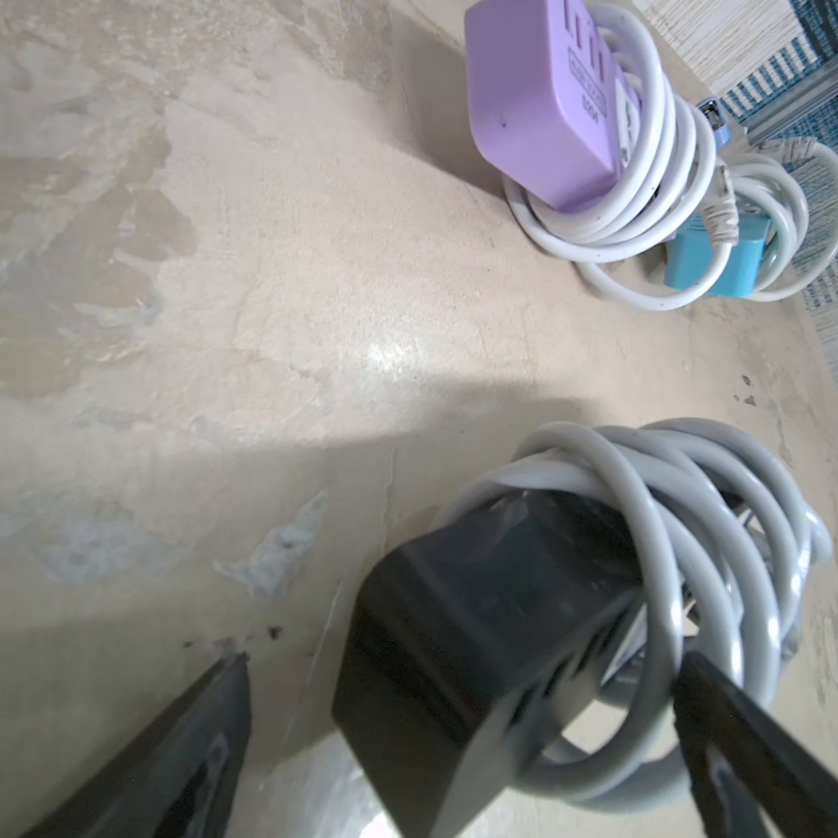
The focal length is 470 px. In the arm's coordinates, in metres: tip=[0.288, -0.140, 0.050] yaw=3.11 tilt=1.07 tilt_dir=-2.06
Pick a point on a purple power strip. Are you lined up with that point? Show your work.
Purple power strip: pixel (553, 103)
Going straight down, the gripper lands at: (465, 672)
Offset right in the picture ~ 0.011 m
Offset up in the picture ~ 0.142 m
Picture right, in the arm's axes = (cos(yaw), sin(yaw)) = (cos(3.11), sin(3.11)) = (-1.000, 0.032)
Picture up, in the arm's axes = (-sin(yaw), cos(yaw)) = (-0.032, -1.000)
Move = offset right * picture right + offset up * picture up = 0.011 * (-1.000, 0.032) + 0.142 * (-0.032, -1.000) = (-0.016, -0.142) m
Target = tip + move = (0.288, -0.140) + (-0.016, -0.142) = (0.272, -0.282) m
Length of the move = sqrt((-0.016)**2 + (-0.142)**2) = 0.143 m
Lined up (within 0.02 m)? 0.143 >= 0.02, so no
